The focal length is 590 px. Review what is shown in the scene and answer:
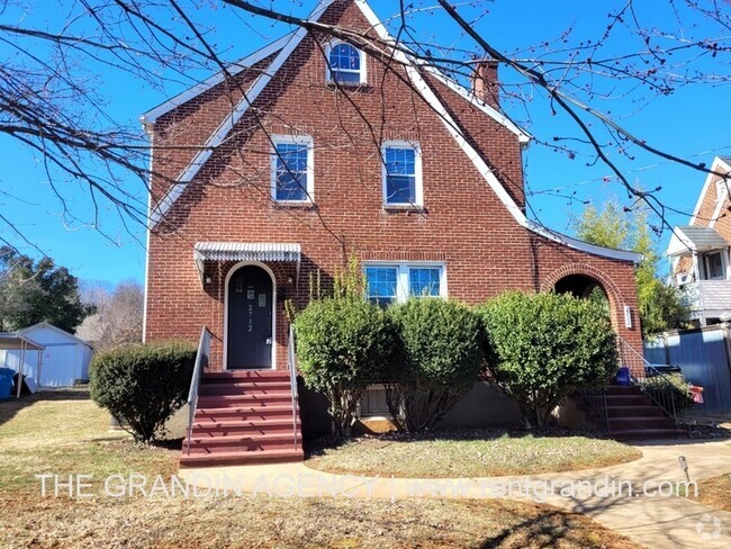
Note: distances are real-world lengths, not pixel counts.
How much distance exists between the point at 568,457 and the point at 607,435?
9.55 ft

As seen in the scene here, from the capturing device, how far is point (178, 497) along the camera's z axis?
20.8ft

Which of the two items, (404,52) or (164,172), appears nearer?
(404,52)

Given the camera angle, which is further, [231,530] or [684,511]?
[684,511]

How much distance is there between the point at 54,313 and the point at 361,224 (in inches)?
1177

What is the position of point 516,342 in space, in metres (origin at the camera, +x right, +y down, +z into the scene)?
(2.70, 1.22, 10.61)

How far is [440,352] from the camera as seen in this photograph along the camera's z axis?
1028 cm

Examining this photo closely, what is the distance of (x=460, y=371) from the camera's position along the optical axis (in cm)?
1038

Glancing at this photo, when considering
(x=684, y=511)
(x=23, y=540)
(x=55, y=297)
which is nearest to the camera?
(x=23, y=540)

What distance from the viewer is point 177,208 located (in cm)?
1238

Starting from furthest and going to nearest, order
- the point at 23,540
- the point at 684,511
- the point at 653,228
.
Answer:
the point at 684,511, the point at 23,540, the point at 653,228

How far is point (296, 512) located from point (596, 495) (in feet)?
11.2

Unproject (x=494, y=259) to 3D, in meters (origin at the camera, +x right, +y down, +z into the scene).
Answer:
(2.94, -0.35, 13.54)

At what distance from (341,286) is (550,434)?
4952 mm

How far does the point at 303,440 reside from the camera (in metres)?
10.5

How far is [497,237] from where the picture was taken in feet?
44.8

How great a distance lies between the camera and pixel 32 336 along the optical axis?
32.1 metres

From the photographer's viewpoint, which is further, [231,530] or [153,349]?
[153,349]

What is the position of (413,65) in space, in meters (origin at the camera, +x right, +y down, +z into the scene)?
(0.31, -1.35, 3.85)

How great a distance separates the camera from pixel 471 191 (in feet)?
45.2

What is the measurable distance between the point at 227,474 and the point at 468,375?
14.8 feet

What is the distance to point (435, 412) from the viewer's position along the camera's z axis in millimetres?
11297

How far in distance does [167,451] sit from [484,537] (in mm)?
6657
